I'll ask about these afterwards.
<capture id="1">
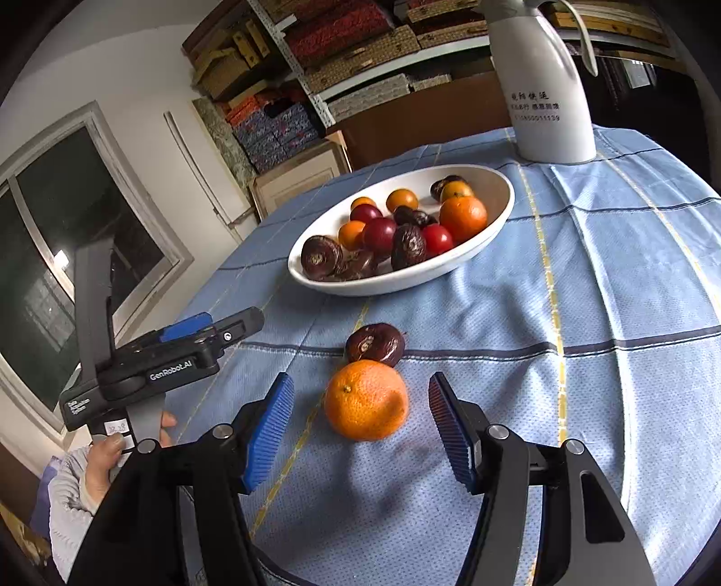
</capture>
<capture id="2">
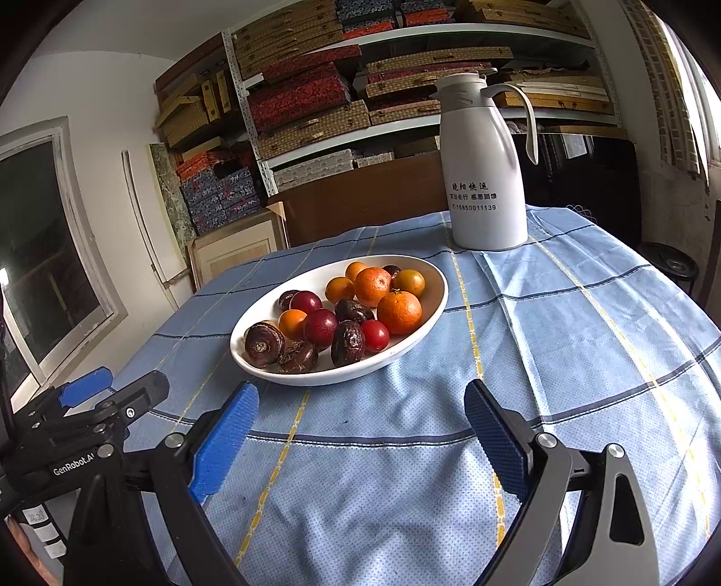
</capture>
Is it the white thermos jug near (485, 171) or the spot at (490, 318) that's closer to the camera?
the spot at (490, 318)
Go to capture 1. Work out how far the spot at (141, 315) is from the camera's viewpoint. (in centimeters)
~100.2 cm
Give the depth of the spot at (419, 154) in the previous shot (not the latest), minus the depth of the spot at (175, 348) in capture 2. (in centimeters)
14.0 cm
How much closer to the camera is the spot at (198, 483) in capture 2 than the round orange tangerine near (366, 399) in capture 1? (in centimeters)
8.1 cm
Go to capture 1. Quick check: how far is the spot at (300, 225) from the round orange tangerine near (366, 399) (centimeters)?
~45.5 cm
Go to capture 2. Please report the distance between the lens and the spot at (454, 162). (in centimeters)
~37.8 cm
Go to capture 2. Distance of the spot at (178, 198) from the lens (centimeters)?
~131.4 cm
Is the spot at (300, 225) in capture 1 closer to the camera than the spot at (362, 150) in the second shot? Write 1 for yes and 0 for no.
1
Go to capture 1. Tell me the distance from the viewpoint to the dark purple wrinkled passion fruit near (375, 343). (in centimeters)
~18.4 cm
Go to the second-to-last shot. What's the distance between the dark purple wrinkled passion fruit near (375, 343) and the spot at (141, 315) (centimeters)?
~132.8 cm
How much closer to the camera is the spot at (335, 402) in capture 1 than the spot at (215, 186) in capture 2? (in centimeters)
117.5 cm
